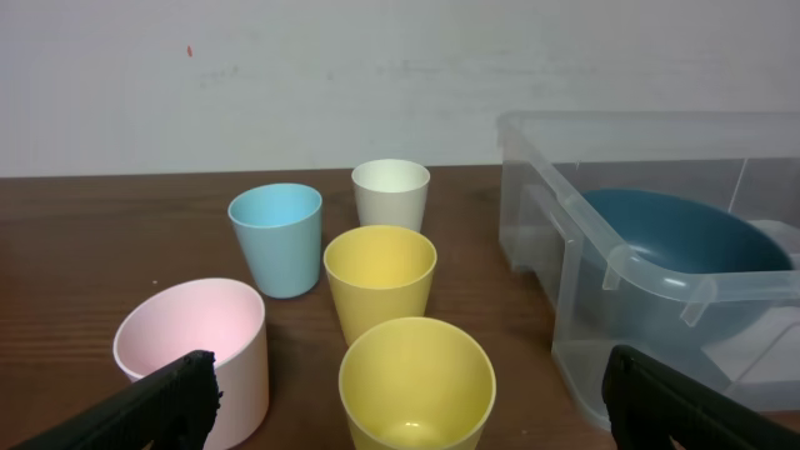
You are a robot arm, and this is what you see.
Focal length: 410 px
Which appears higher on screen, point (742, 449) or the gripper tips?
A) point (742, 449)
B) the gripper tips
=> B
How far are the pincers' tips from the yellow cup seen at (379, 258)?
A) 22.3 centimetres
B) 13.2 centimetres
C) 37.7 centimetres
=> A
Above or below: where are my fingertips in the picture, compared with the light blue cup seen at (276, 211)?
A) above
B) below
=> B
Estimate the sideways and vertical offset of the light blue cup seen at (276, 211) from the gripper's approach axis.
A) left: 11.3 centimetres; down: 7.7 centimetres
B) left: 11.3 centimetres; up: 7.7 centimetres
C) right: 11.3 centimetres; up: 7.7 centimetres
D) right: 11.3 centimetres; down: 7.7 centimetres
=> A
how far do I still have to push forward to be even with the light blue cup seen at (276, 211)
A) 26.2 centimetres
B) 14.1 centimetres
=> A
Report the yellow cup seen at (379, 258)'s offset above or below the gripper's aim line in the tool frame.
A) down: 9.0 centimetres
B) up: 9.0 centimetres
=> A
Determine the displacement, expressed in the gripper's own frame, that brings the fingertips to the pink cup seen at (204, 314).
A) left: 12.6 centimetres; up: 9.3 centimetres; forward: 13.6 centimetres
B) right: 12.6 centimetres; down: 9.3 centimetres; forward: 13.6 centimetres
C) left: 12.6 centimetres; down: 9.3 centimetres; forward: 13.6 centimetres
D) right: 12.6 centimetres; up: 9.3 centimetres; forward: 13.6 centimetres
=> C
